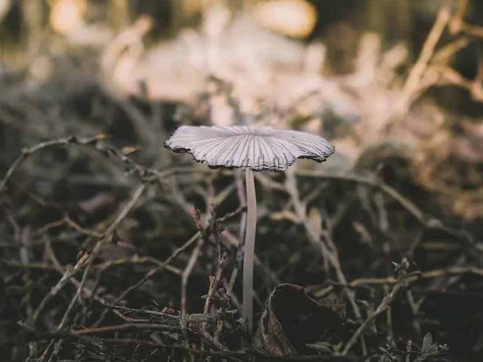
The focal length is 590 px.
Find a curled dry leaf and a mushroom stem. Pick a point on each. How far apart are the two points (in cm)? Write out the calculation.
Curled dry leaf: pixel (291, 321), depth ≈ 15.3 cm
Mushroom stem: pixel (248, 250), depth ≈ 14.8 cm
Offset across the image ≈ 2.2 cm
Depth offset = 15.3 - 14.8 = 0.5 cm
Total distance = √(offset across the image² + depth offset²) = √(2.2² + 0.5²) = 2.3 cm
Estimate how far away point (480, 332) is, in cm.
16.6
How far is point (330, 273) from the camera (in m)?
0.181
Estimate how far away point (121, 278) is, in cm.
17.7
